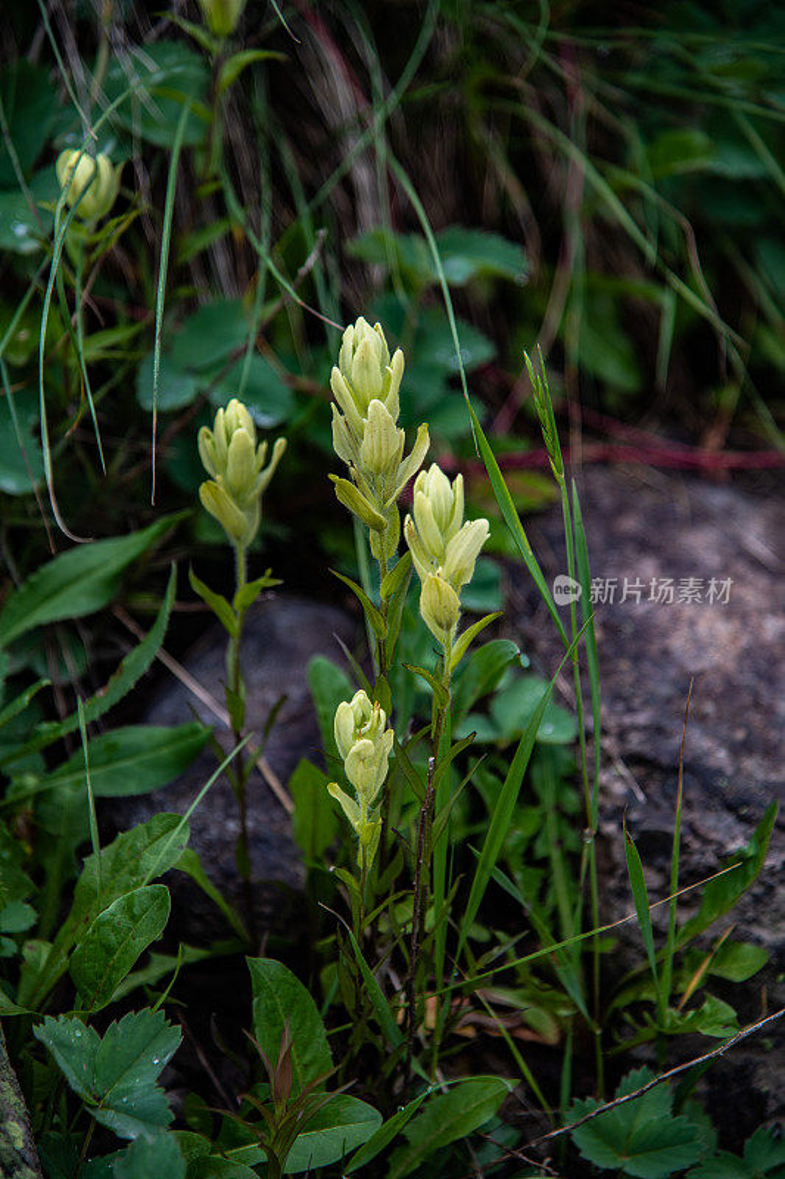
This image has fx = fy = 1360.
Question: Is the green leaf at (125, 761) more than 4.8 cm wide, edge to edge? Return a boolean.
Answer: False

Question: What's the grasp width for the flower cluster at (371, 435)? A rough figure will do.
Answer: It measures about 3 cm.

Question: In the real world, how wide is the broad leaf at (117, 1069)? A rough figure will do.
Answer: That'd be about 6 cm.

Question: In this picture, how far from the camera is the green stem at (585, 790)? A rough figure will do.
Answer: Close to 56 cm.

Question: Give an estimate of the overall length of the flower cluster at (371, 435). A rough figure will do.
Answer: About 8 cm, I think.

Question: What's the depth of the green leaf at (125, 761) in this frame? A rough figure will do.
Answer: Maybe 61 cm.

Question: depth from camera for the flower cluster at (371, 435)
A rough figure will do.
Answer: That's 47 cm.

